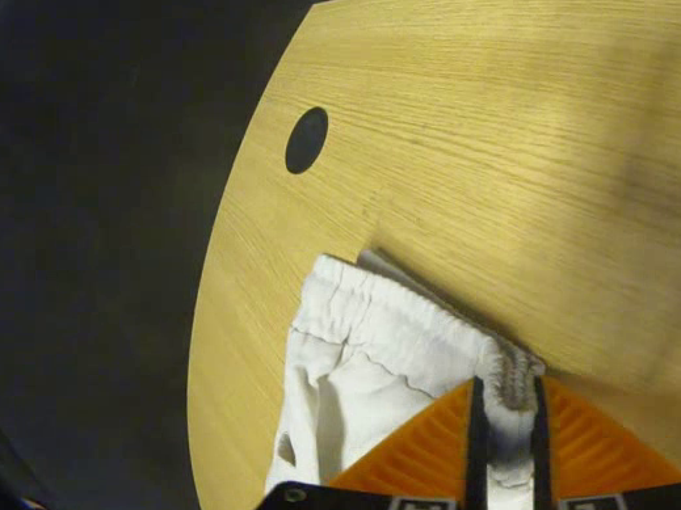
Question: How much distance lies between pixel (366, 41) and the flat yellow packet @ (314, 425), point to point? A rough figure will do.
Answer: This image doesn't seem to have a flat yellow packet in it.

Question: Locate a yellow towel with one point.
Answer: There isn't a yellow towel in this view.

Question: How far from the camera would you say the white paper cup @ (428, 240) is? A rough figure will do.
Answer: I can't spot any white paper cup.

